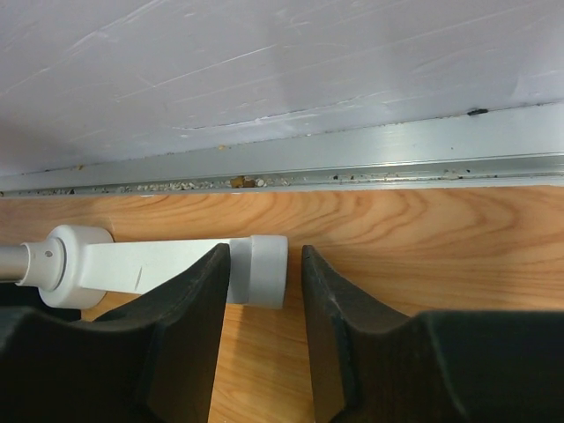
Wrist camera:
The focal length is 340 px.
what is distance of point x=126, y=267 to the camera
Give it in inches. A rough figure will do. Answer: 8 inches
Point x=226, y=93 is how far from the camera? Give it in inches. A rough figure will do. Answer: 6 inches
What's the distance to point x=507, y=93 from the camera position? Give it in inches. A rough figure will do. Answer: 5 inches
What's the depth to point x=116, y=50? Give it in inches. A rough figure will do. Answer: 6 inches
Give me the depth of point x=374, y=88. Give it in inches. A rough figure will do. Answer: 6 inches
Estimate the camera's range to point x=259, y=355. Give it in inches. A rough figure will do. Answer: 6 inches
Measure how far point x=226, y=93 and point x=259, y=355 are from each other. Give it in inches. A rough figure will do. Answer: 5 inches
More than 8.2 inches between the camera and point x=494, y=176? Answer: no
